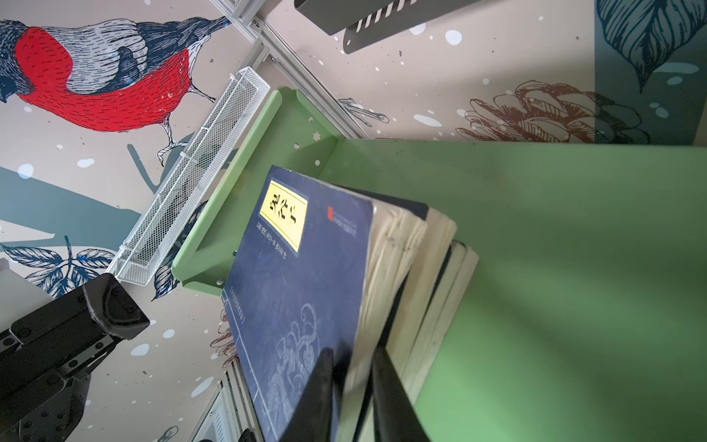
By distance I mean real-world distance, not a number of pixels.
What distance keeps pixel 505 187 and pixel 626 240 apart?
0.052 meters

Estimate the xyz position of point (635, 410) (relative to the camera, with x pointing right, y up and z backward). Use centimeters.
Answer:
(9.5, -6.1, -8.4)

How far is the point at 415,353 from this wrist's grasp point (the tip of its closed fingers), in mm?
35

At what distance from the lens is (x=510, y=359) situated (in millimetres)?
109

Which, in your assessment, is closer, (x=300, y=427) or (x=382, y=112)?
(x=300, y=427)

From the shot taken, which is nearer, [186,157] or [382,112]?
[186,157]

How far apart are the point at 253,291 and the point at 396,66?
0.450 m

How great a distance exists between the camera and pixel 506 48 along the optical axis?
32.9cm

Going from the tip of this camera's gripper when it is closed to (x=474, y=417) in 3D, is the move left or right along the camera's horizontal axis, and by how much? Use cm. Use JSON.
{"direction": "right", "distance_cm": 5.5}

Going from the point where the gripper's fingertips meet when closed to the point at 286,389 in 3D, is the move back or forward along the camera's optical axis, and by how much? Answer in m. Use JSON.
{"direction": "forward", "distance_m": 0.029}

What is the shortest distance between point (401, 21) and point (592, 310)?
0.205 m

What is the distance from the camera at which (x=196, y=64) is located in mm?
526

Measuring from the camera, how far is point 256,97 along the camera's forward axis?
549 millimetres

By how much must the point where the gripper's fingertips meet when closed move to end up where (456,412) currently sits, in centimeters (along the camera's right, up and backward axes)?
(4.9, -3.3, -1.9)

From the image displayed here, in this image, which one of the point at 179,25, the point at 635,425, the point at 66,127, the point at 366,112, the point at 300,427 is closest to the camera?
the point at 300,427

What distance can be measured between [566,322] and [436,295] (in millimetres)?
52

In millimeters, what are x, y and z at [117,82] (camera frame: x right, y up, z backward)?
(-442, 238, -468)

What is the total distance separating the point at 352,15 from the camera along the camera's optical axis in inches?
7.69

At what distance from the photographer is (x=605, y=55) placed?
0.276 meters

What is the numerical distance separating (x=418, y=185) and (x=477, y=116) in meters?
0.363

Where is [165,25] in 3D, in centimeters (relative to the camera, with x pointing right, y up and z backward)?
(-36.5, 34.9, -48.4)

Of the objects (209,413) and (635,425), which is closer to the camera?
(635,425)

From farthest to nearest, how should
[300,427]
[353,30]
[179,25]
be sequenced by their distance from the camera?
1. [179,25]
2. [353,30]
3. [300,427]

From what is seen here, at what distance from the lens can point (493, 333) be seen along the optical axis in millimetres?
117

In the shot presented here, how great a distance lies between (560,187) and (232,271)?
24.9 centimetres

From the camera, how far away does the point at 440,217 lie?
10.1 centimetres

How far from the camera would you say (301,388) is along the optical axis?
11.3cm
